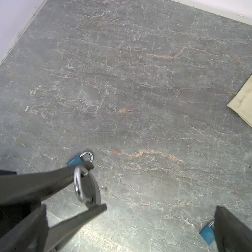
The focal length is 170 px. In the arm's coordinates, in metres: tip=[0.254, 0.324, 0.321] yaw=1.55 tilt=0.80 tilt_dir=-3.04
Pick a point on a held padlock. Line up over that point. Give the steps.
Held padlock: pixel (87, 186)
Spot straight below the gripper: (145, 189)
Error right in the picture ≈ -0.041 m
Error up in the picture ≈ 0.014 m
Picture right, in the arm's axes = (cos(yaw), sin(yaw)) = (cos(1.55), sin(1.55)) = (0.021, 1.000)
Picture up, in the arm's axes = (-sin(yaw), cos(yaw)) = (-1.000, 0.021)
Move = error right × picture right + error up × picture up = -0.041 × (0.021, 1.000) + 0.014 × (-1.000, 0.021) = (-0.015, -0.041) m
Goal = tip + move = (0.254, 0.324) + (-0.015, -0.041) = (0.239, 0.283) m
Length of the move = √((-0.015)² + (-0.041)²) = 0.044 m
Lined up already (within 0.02 m)? 0.044 ≥ 0.02, so no
